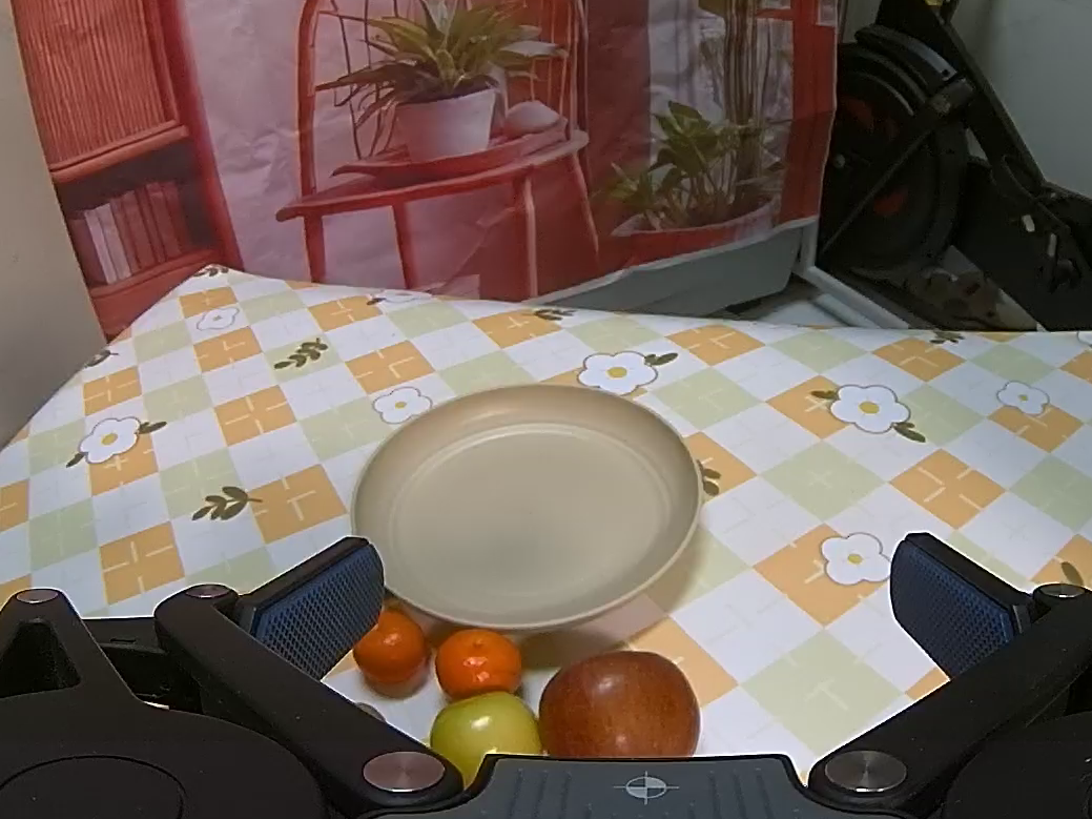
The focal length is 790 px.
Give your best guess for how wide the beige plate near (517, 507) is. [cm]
About 19.4 centimetres.

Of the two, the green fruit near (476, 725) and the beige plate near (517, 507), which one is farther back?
The beige plate.

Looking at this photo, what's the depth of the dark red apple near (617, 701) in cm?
About 28.3 centimetres.

